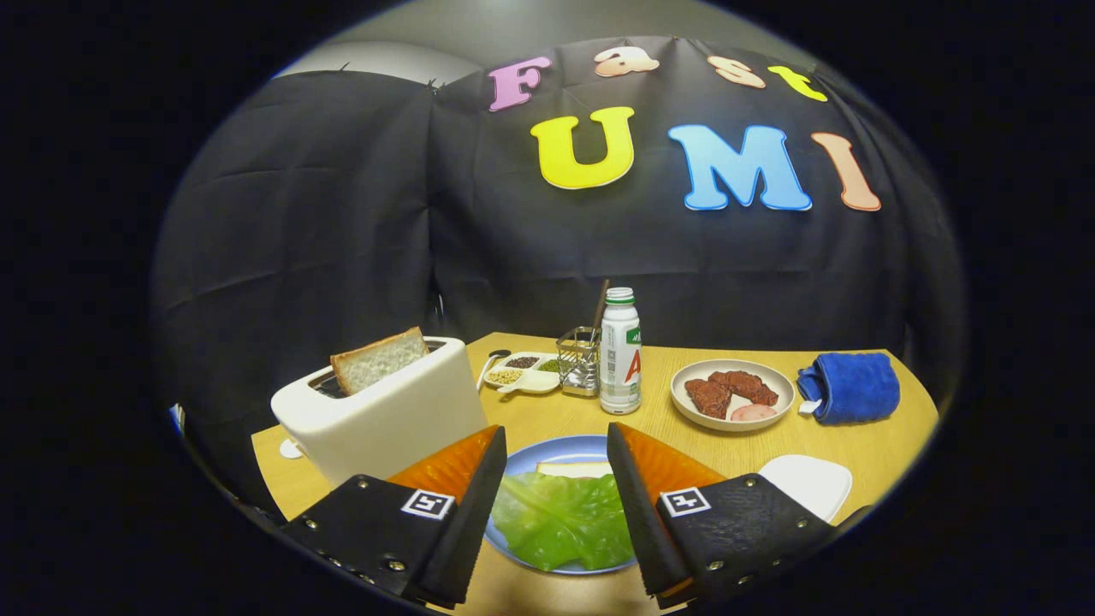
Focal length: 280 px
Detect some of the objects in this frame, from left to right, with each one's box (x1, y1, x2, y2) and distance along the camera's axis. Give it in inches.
white toaster: [270, 336, 487, 488], 9.2 in
bread slice: [330, 326, 429, 396], 7.6 in
white divided sauce dish: [483, 352, 559, 394], 20.4 in
blue plate: [484, 435, 636, 575], 11.6 in
colorful foam letter: [530, 107, 634, 190], 28.5 in
bread slice: [536, 461, 613, 478], 9.6 in
metal wire basket: [556, 326, 601, 397], 18.2 in
white bottle: [600, 287, 642, 414], 14.7 in
white bowl: [671, 359, 796, 431], 14.5 in
cooked meat piece: [684, 379, 731, 419], 14.6 in
cooked meat piece: [708, 370, 778, 406], 15.1 in

